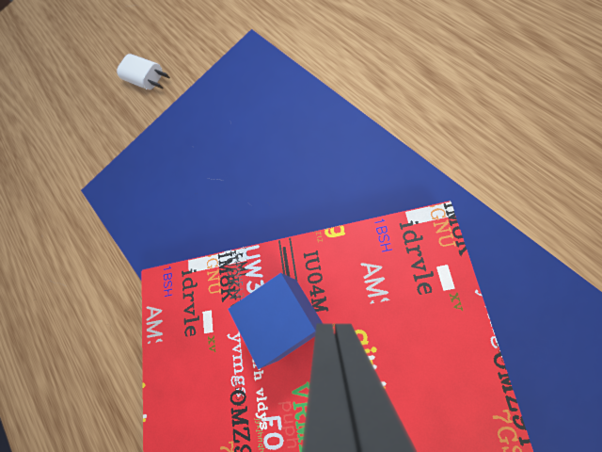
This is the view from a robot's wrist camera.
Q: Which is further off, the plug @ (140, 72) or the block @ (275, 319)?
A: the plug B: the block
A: A
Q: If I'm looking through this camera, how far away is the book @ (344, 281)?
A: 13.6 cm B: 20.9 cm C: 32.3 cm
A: B
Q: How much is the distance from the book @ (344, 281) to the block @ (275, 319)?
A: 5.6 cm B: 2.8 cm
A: A
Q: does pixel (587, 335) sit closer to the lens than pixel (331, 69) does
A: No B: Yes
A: B
